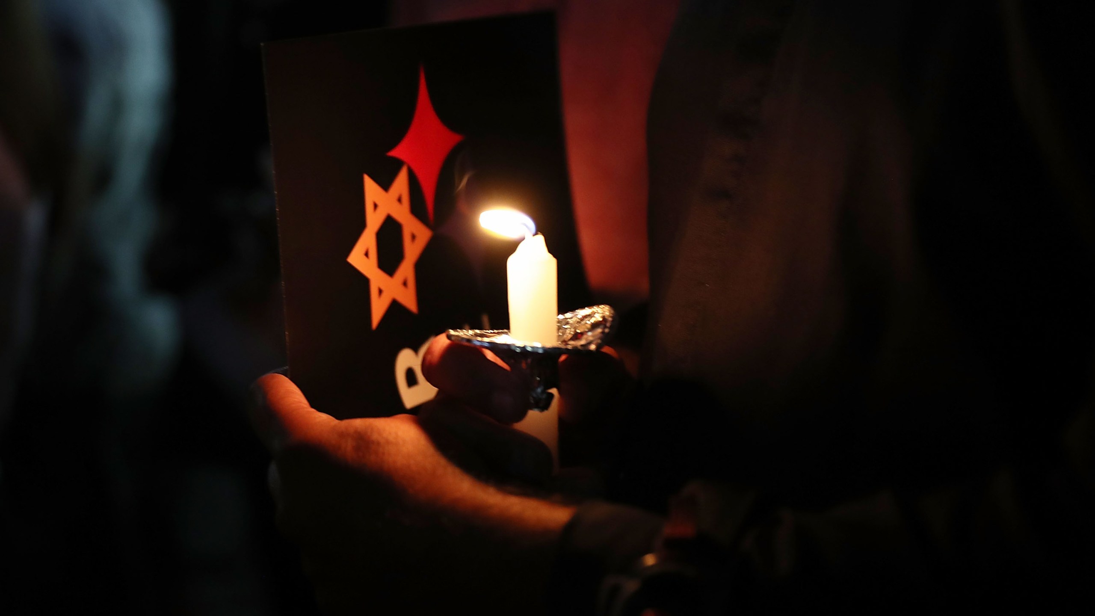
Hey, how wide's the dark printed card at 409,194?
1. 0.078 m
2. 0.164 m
2. 0.164 m
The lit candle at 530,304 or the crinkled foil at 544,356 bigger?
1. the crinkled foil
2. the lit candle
2. the lit candle
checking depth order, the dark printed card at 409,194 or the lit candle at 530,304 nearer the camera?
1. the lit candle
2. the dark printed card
1. the lit candle
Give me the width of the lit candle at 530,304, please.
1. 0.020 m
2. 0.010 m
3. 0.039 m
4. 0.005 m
1. 0.020 m
